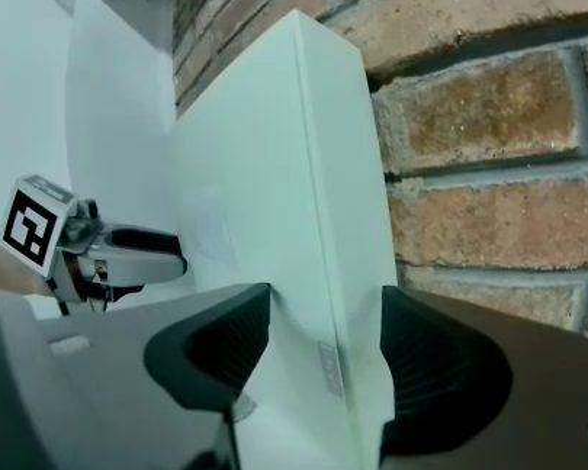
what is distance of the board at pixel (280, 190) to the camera 9.0 centimetres
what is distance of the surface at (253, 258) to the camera 11.5 centimetres
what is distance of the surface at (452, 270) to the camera 11.1 centimetres
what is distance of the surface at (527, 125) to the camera 5.7 centimetres
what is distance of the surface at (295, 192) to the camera 8.4 centimetres
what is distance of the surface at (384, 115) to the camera 10.5 centimetres
